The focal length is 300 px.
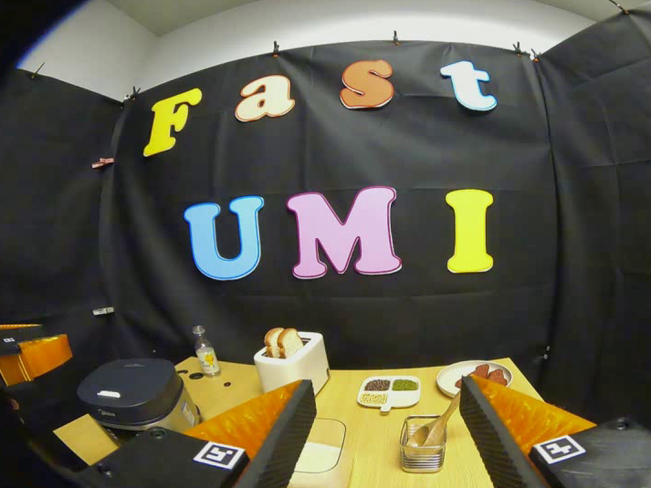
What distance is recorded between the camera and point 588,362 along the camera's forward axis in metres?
0.606

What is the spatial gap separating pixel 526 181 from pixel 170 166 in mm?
1426

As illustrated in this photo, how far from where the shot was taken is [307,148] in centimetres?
96.7

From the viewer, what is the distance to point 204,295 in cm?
107.5

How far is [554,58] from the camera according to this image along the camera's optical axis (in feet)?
2.320

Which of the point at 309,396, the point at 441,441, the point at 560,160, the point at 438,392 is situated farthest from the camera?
the point at 560,160

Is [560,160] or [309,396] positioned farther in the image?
[560,160]

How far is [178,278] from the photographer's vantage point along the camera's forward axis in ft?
3.543

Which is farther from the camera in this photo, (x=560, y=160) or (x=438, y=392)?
(x=560, y=160)

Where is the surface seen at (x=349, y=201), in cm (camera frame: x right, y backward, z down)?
(7.4, -94.2, -15.8)

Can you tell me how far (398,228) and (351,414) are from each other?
65.0 centimetres

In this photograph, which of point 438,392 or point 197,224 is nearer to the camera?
point 438,392

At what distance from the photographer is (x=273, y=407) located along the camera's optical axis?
4.20 inches

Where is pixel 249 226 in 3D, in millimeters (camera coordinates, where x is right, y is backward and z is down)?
(-269, -1010, -69)

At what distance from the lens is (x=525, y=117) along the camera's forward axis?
89.0 centimetres

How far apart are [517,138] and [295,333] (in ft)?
3.677

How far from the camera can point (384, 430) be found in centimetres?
50.1

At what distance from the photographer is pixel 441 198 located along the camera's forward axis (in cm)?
92.4

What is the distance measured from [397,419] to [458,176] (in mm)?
875

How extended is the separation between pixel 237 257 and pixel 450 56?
50.86 inches

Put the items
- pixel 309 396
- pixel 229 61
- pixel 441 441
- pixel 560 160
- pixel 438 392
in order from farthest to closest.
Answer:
pixel 229 61
pixel 560 160
pixel 438 392
pixel 441 441
pixel 309 396

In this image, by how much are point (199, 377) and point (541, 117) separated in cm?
175.1

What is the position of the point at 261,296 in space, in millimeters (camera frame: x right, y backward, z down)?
(-224, -980, 202)
